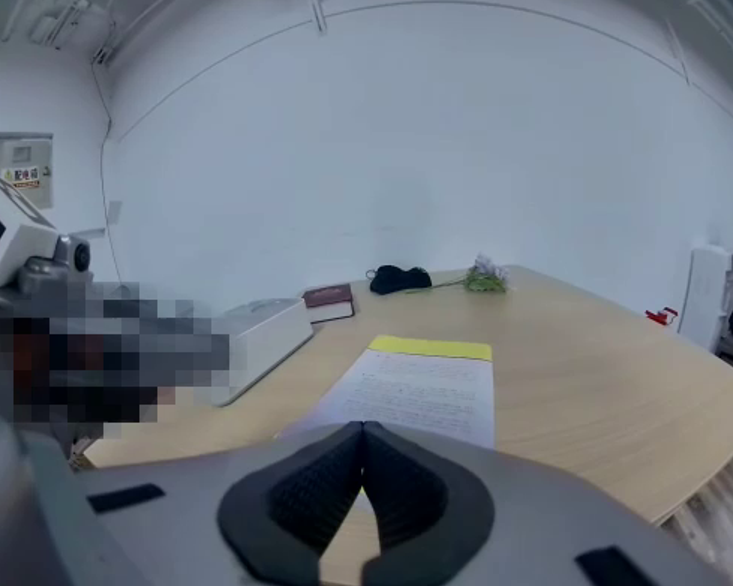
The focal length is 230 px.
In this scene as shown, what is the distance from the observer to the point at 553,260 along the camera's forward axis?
3.035 feet

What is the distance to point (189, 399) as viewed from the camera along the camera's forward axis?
0.297 meters

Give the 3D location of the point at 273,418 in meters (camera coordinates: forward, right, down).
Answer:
(0.247, -0.118, 0.156)

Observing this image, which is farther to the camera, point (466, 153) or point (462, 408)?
point (466, 153)

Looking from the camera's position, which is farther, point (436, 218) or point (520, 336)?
point (436, 218)

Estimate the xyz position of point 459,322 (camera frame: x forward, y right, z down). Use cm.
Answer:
(44.4, 19.2, 6.0)

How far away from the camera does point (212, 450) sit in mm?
197

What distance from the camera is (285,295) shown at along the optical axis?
1136 millimetres

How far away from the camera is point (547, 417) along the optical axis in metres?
0.178

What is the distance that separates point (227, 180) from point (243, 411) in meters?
1.183

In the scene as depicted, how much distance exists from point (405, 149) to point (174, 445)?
45.38 inches

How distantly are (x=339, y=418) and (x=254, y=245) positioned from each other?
1.085 metres

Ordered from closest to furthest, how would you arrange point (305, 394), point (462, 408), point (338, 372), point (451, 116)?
point (462, 408) < point (305, 394) < point (338, 372) < point (451, 116)

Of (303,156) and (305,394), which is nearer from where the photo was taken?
(305,394)

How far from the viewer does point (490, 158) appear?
0.860 metres

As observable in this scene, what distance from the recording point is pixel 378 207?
0.981 m

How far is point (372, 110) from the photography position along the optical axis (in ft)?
2.849

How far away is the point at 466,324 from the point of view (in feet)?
1.410

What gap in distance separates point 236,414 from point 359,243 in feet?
2.879

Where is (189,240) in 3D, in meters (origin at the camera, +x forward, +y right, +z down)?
(1.111, -1.014, -0.322)

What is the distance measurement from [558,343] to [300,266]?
1.035 meters

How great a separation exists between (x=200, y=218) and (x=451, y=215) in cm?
129.3

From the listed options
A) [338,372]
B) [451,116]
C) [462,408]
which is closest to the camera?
[462,408]
